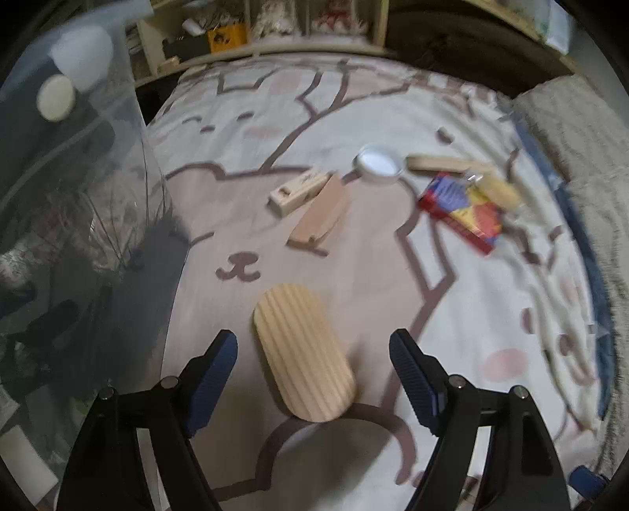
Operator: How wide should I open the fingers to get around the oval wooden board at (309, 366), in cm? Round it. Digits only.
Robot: 4
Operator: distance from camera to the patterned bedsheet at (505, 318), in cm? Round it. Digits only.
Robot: 15
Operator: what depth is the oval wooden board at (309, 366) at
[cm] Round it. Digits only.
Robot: 13
